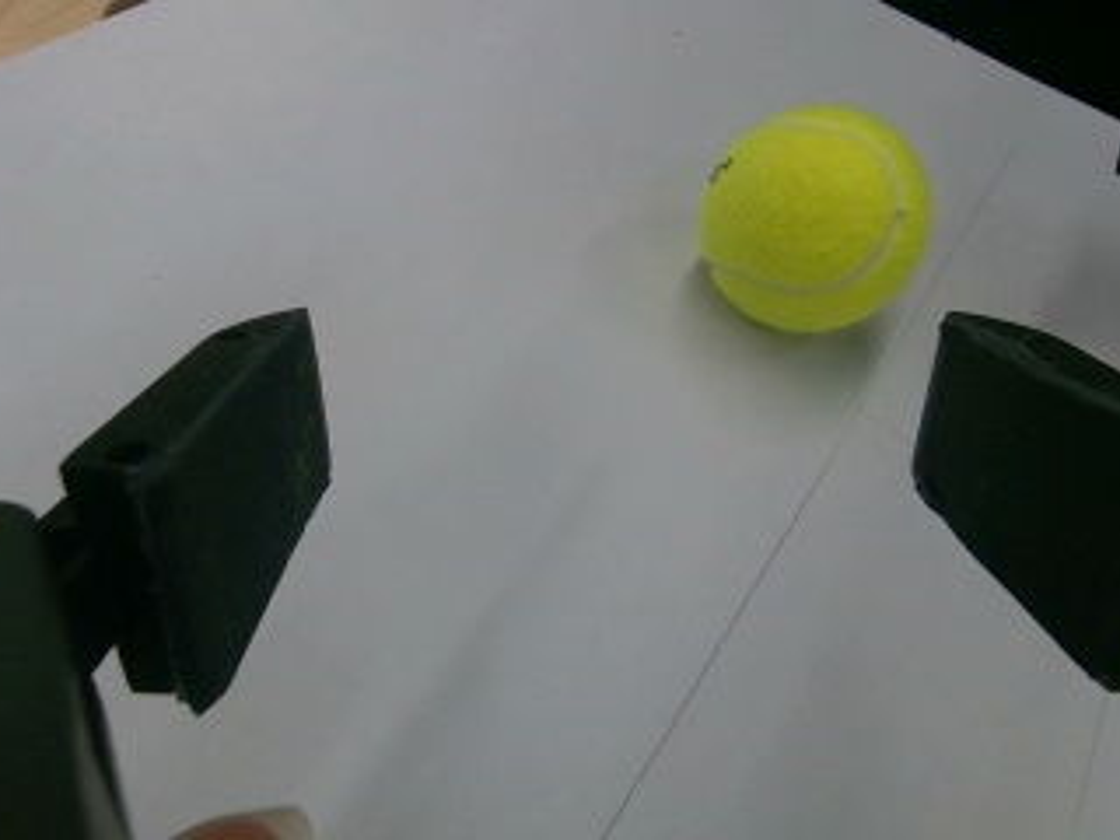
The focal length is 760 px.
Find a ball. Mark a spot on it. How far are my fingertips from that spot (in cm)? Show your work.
Where the fingertips would meet: pixel (607, 387), depth ~ 10.8 cm
Ball: pixel (817, 218), depth ~ 20.2 cm
Forward = object depth - fingertip depth = 20.2 - 10.8 = 9.4 cm
Right of the fingertips ~ 6.0 cm
Down from the fingertips ~ -4.9 cm
Distance = sqrt(forward**2 + right**2 + down**2) = sqrt(9.4**2 + 6.0**2 + (-4.9)**2) = 12.2 cm
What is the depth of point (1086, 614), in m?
0.08
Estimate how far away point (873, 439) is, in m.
0.23
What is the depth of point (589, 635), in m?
0.19
